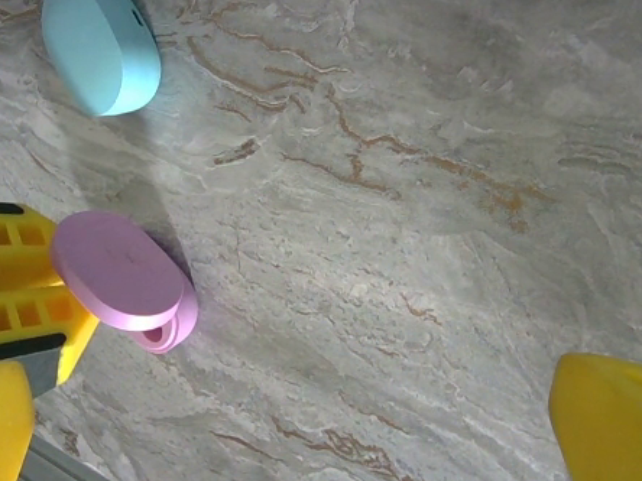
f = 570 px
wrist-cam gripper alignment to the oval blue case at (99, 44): 0.072 m left, 0.024 m up
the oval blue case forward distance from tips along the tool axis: 0.149 m
